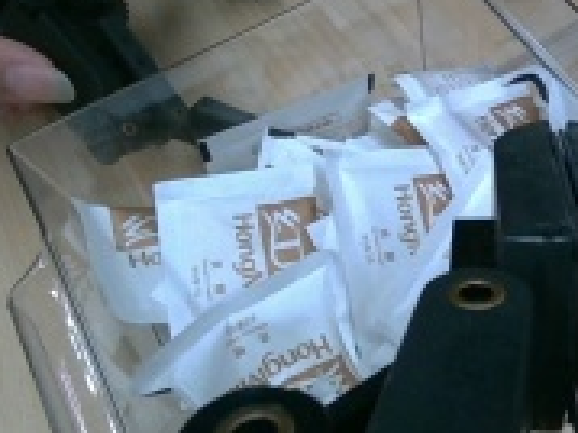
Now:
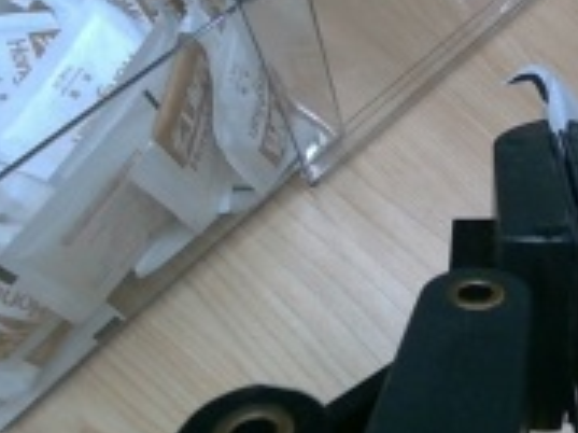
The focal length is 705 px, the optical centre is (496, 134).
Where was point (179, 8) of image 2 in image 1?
hidden
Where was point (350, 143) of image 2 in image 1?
out of view
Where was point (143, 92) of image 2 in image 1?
hidden
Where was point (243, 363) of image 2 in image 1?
out of view
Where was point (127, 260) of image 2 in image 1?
out of view
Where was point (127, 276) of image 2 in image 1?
out of view
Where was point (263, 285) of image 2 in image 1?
out of view
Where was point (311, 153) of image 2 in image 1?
out of view
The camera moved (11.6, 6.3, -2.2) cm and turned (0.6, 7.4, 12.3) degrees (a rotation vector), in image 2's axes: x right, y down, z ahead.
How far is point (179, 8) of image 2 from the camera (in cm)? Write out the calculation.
Same point in image 1: hidden, so can't triangulate
Estimated depth ≈ 27.8 cm
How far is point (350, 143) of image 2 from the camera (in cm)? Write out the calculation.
Same point in image 1: out of view, so can't triangulate
Estimated depth ≈ 29.8 cm
